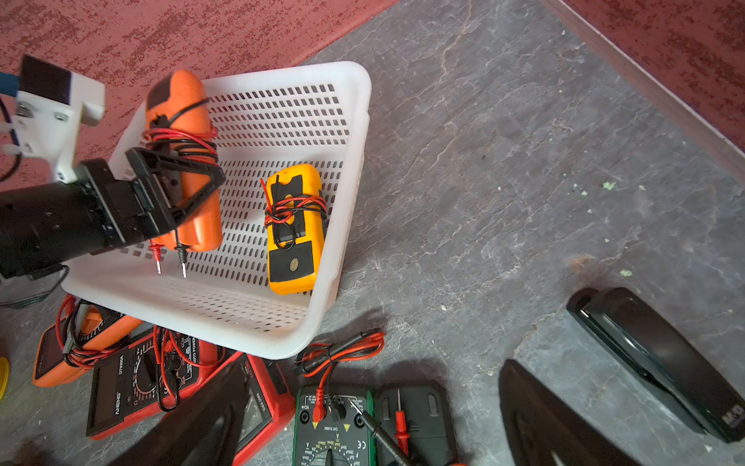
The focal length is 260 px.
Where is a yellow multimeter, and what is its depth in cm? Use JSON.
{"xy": [296, 202], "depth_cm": 29.6}
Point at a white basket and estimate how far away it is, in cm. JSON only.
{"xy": [291, 115], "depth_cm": 31.9}
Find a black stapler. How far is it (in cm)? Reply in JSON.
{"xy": [619, 319], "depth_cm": 18.5}
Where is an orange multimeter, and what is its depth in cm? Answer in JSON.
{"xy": [179, 130], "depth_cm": 24.2}
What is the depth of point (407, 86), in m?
0.368
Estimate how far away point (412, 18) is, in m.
0.406
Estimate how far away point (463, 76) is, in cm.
34.4
